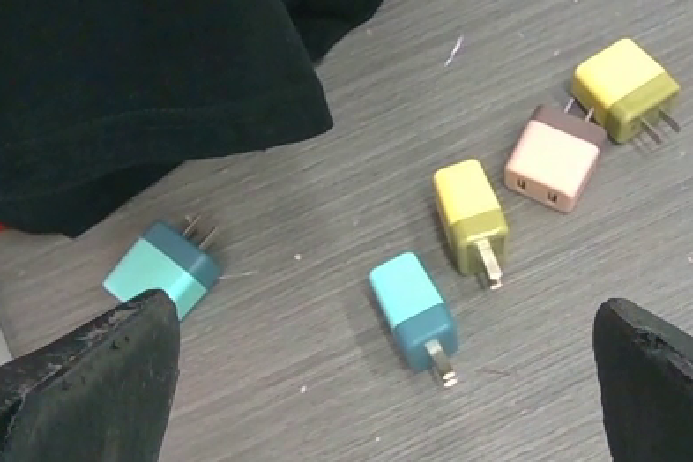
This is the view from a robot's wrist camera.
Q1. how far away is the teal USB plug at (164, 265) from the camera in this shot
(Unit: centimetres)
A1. About 39.3 centimeters

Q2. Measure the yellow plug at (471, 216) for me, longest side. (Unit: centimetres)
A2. About 6.5 centimeters

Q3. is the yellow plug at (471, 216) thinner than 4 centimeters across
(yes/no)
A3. Yes

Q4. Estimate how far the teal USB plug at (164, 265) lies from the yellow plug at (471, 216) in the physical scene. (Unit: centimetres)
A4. About 16.0 centimeters

